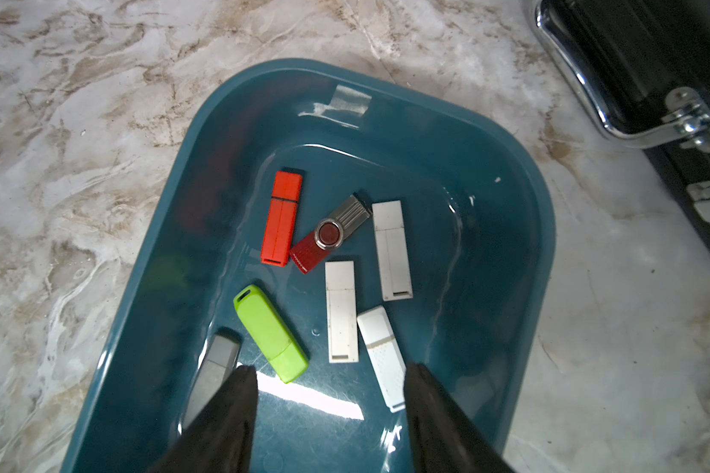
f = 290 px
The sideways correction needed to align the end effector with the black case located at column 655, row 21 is 0.159 m right.
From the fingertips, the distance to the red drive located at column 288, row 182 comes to 0.115 m.
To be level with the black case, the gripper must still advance 0.106 m.
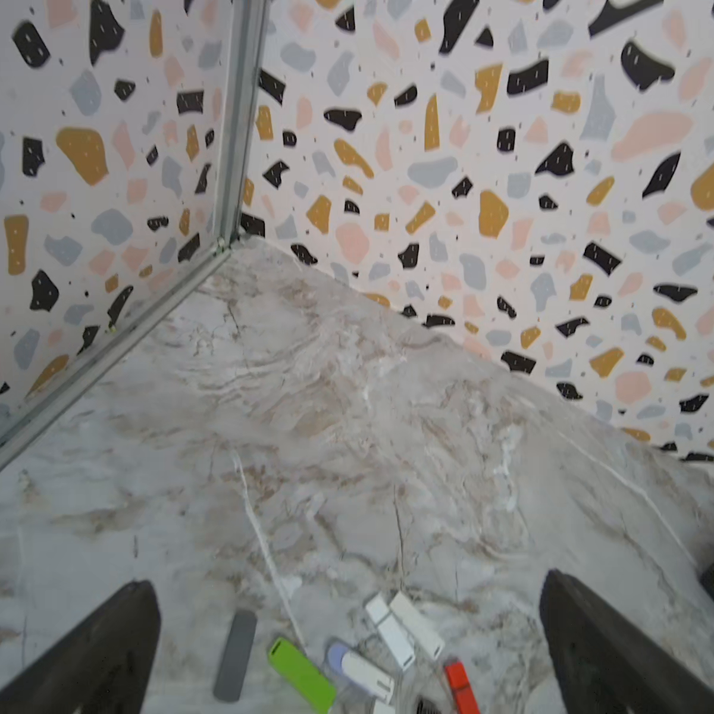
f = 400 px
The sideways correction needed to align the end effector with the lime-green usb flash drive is 0.042 m left.
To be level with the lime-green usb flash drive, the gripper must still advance 0.113 m.
